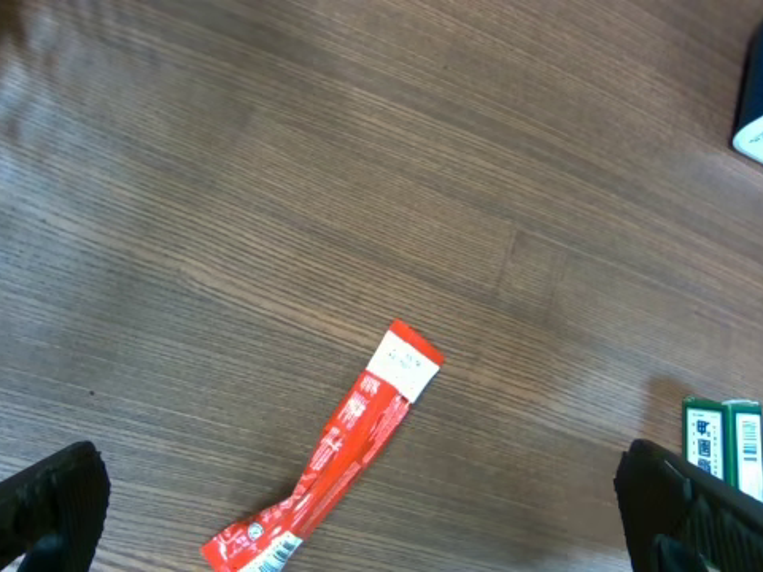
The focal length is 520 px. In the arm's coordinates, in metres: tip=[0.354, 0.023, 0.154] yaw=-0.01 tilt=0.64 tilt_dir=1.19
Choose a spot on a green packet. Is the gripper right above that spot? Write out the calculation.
Green packet: pixel (722, 426)
Where the gripper would land: (274, 399)
Offset right in the picture ≈ 0.254 m
Offset up in the picture ≈ -0.016 m
Picture right, in the arm's axes = (cos(yaw), sin(yaw)) = (cos(-0.01), sin(-0.01)) = (1.000, -0.010)
Picture up, in the arm's axes = (-sin(yaw), cos(yaw)) = (0.010, 1.000)
Move = offset right × picture right + offset up × picture up = 0.254 × (1.000, -0.010) + (-0.016) × (0.010, 1.000) = (0.254, -0.019) m
Goal = tip + move = (0.354, 0.023) + (0.254, -0.019) = (0.608, 0.004) m
Length of the move = √(0.254² + (-0.019)²) = 0.255 m
Lined up (within 0.02 m)? 0.255 ≥ 0.02, so no
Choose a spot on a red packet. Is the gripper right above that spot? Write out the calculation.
Red packet: pixel (253, 547)
Where the gripper would land: (274, 399)
Offset right in the picture ≈ -0.008 m
Offset up in the picture ≈ -0.066 m
Picture right, in the arm's axes = (cos(yaw), sin(yaw)) = (cos(-0.01), sin(-0.01)) = (1.000, -0.010)
Picture up, in the arm's axes = (-sin(yaw), cos(yaw)) = (0.010, 1.000)
Move = offset right × picture right + offset up × picture up = -0.008 × (1.000, -0.010) + (-0.066) × (0.010, 1.000) = (-0.009, -0.066) m
Goal = tip + move = (0.354, 0.023) + (-0.009, -0.066) = (0.345, -0.043) m
Length of the move = √((-0.009)² + (-0.066)²) = 0.067 m
Lined up (within 0.02 m)? 0.067 ≥ 0.02, so no
